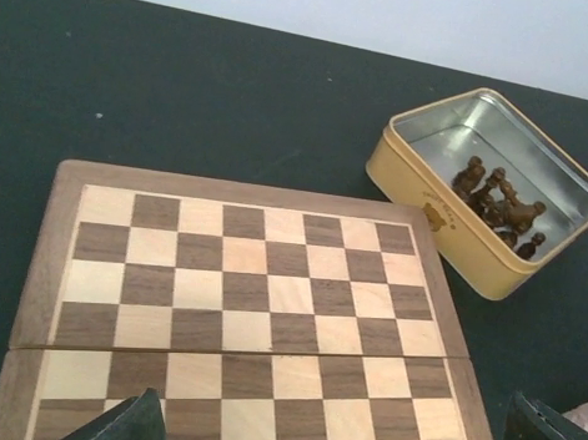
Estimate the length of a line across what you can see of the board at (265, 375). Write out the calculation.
Physical span ~ 28.8 cm
Endpoints: (11, 341), (481, 405)
Span in pixels = sqrt((481 - 11)**2 + (405 - 341)**2) = 474 px
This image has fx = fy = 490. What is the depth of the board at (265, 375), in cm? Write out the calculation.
Distance = focal length * physical span / span in pixels = 490 * 28.8 / 474 = 29.8 cm
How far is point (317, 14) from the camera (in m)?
0.594
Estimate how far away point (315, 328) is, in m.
0.325
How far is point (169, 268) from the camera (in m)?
0.316
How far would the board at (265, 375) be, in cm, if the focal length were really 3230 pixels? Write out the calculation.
Distance = focal length * physical span / span in pixels = 3230 * 28.8 / 474 = 196.3 cm
